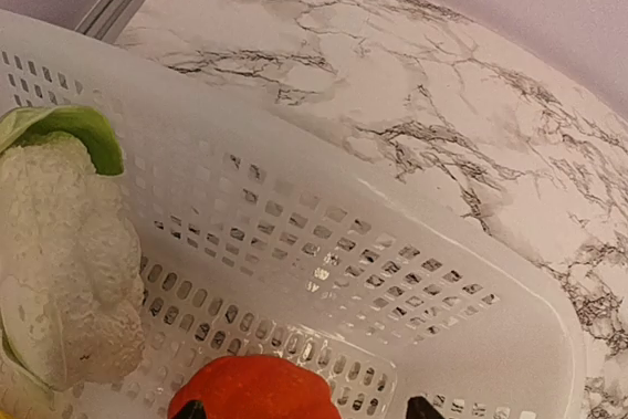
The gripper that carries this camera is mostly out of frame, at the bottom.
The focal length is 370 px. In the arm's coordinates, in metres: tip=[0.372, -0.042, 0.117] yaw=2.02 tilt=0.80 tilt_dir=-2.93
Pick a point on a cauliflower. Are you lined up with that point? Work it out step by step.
Cauliflower: at (54, 249)
Spot straight below the gripper: (262, 386)
Error right in the picture ≈ -0.077 m
Error up in the picture ≈ 0.045 m
Picture right, in the arm's axes = (cos(yaw), sin(yaw)) = (cos(2.02), sin(2.02)) = (-0.434, 0.901)
Picture up, in the arm's axes = (-sin(yaw), cos(yaw)) = (-0.901, -0.434)
Move = error right · picture right + error up · picture up = -0.077 · (-0.434, 0.901) + 0.045 · (-0.901, -0.434) = (-0.007, -0.089) m
New position = tip + move = (0.372, -0.042) + (-0.007, -0.089) = (0.365, -0.131) m
Distance to move = √((-0.007)² + (-0.089)²) = 0.089 m
Lined up (within 0.02 m)? 0.089 ≥ 0.02, so no
